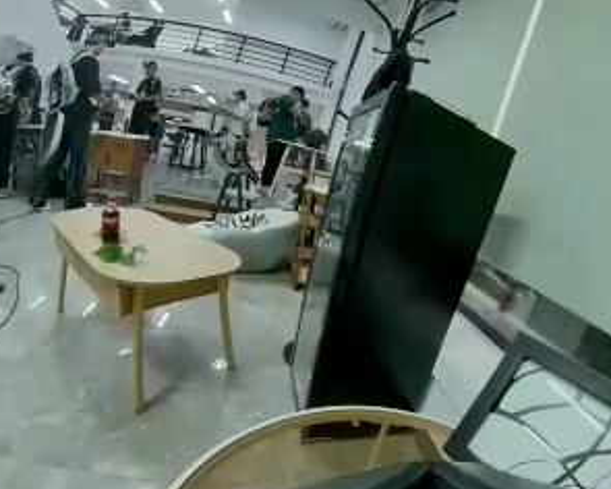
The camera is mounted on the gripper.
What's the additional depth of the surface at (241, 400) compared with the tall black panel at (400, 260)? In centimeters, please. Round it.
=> 32 centimeters
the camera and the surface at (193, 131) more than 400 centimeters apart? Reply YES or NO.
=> YES
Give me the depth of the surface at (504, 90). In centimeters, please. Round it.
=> 117 centimeters
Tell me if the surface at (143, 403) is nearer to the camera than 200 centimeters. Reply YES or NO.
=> YES
